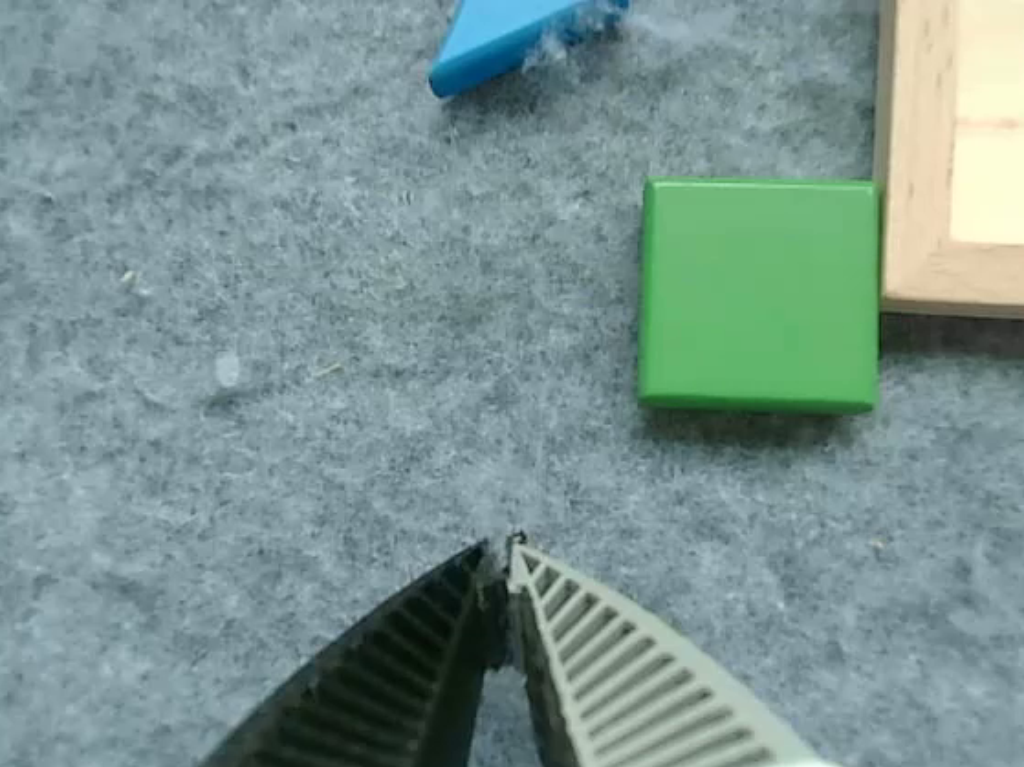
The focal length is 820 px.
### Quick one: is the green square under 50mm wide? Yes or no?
Yes

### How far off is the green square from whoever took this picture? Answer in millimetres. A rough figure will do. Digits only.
124

